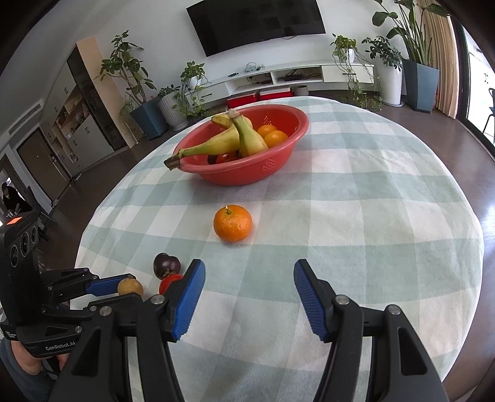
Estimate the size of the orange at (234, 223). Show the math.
Real size: about 3.7 cm
Endpoints: (213, 223), (251, 223)
Size in the image = 251 - 213 = 38 px
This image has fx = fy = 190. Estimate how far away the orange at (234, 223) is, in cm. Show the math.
Distance = focal length * real size / size in the image = 190 * 3.7 / 38 = 18.5 cm
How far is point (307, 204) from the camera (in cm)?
19.2
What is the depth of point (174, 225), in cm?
23.3
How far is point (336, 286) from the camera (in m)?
0.13
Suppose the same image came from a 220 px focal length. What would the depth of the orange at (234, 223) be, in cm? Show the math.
Distance = focal length * real size / size in the image = 220 * 3.7 / 38 = 21.4 cm
